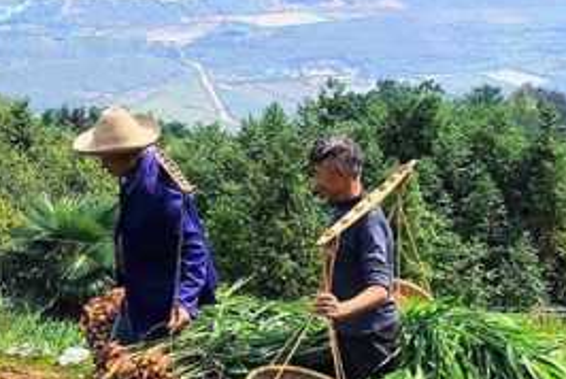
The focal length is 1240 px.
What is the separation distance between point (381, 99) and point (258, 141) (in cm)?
1534

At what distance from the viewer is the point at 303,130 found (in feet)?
105

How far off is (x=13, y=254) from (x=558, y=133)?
27.0 meters

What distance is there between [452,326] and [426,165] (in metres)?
26.2

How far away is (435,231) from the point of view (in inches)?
1053

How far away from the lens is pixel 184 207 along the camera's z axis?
17.0ft

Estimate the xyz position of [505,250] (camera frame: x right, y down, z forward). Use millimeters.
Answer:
(5471, 1499, 30810)

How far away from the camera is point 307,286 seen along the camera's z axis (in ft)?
69.8

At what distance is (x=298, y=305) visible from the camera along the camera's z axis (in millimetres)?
5660

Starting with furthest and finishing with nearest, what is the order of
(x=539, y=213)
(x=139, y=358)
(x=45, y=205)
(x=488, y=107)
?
1. (x=488, y=107)
2. (x=539, y=213)
3. (x=45, y=205)
4. (x=139, y=358)

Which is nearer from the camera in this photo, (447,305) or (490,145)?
(447,305)

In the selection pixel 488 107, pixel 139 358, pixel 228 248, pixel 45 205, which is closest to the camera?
pixel 139 358

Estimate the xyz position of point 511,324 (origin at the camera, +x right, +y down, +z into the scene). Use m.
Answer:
(0.96, 0.57, 5.22)

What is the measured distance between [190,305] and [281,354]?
0.44 metres

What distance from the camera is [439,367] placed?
491 centimetres

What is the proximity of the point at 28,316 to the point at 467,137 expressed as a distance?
2575 centimetres

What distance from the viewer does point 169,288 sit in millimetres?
5247

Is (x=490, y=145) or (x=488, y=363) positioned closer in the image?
(x=488, y=363)

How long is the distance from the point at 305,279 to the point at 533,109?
37482 mm

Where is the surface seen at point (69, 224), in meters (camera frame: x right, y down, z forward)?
(-1.87, 0.31, 10.82)

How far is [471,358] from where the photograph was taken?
5062 mm

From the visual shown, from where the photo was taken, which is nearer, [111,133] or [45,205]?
[111,133]

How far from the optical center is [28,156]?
32673mm
